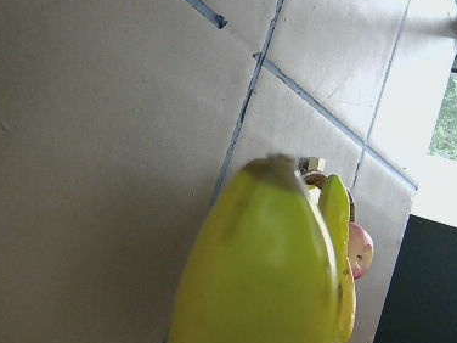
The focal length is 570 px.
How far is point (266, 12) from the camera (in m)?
0.621
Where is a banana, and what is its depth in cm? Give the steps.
Location: (254, 316)
Opposite edges: (186, 267), (336, 292)
Span in the image = √((336 - 186)² + (292 - 267)²) = 152 px
True span ≈ 3.7 cm
Distance from the camera = focal length · true span / span in the image = 570 · 3.7 / 152 = 13.9 cm
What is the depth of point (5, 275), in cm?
40.7
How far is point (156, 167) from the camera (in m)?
0.520
